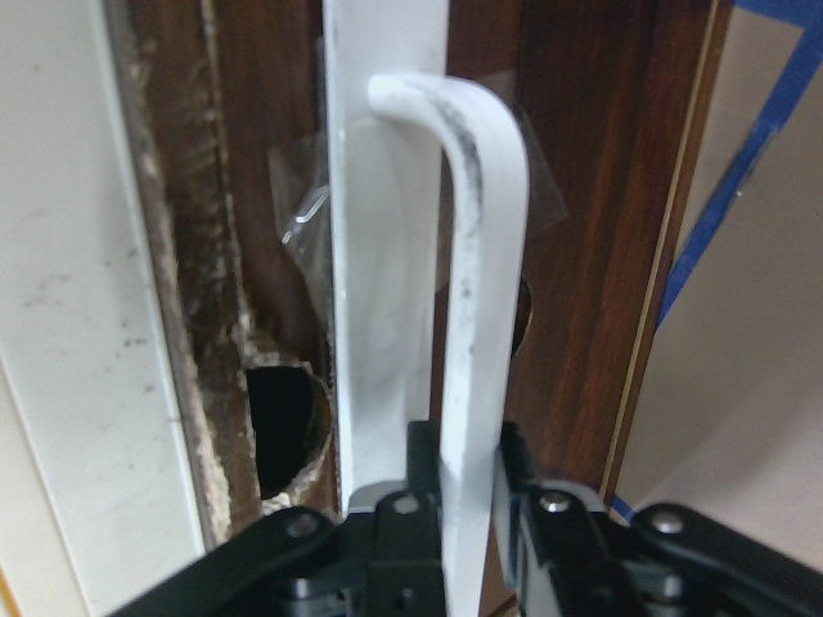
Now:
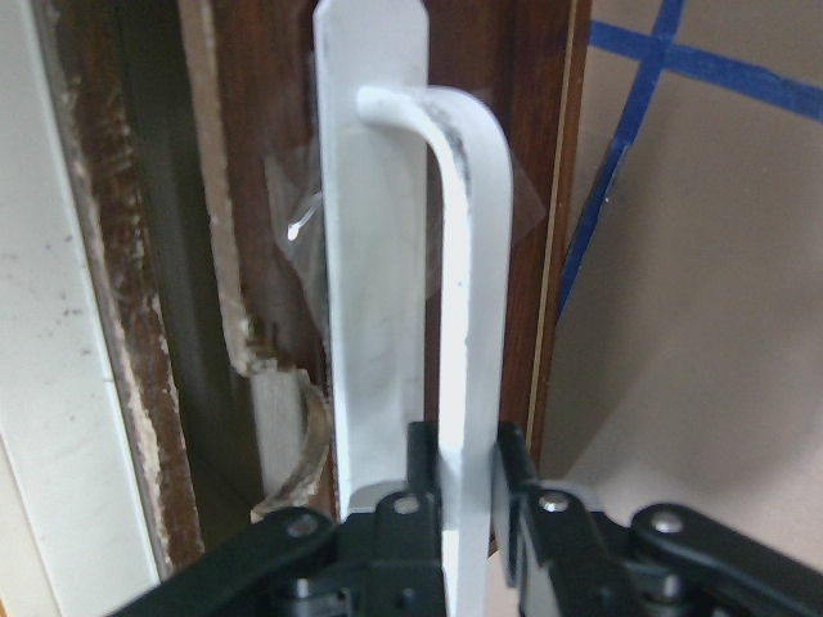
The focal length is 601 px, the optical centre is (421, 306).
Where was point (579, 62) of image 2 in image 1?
[720, 28]
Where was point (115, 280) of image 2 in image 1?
[188, 307]
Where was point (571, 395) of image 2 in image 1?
[664, 409]
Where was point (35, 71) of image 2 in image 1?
[94, 31]
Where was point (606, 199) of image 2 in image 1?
[738, 193]
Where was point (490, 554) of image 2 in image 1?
hidden
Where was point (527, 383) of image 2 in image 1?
[617, 395]
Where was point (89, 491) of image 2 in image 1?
[148, 546]
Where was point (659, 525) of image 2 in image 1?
on the gripper
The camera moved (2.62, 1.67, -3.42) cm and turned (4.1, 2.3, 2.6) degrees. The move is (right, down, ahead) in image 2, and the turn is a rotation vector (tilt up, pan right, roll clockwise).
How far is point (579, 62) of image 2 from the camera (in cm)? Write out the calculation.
In image 1: (720, 28)
Lens distortion: small
Without the rotation = (720, 28) rotated by (-4.1, -2.3, -2.6) degrees = (671, 71)
Disparity in x = 671 - 579 = 92 px
Pixels from centre = 671 - 421 = 250 px
Depth = (focal length * move right - pixels from centre * move ahead) / disparity = (601 * 2.62 - 250 * (-3.42)) / 92 = (1574.62 - (-855)) / 92 = 2429.62 / 92 = 26.4 cm
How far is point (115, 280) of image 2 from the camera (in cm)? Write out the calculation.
In image 1: (188, 307)
Lens distortion: small
Without the rotation = (188, 307) rotated by (-4.1, -2.3, -2.6) degrees = (160, 362)
Disparity in y = 362 - 280 = 82 px
Pixels from centre = 362 - 306 = 56 px
Depth = (focal length * move down - pixels from centre * move ahead) / disparity = (601 * 1.67 - 56 * (-3.42)) / 82 = (1003.67 - (-191.52)) / 82 = 1195.19 / 82 = 14.6 cm
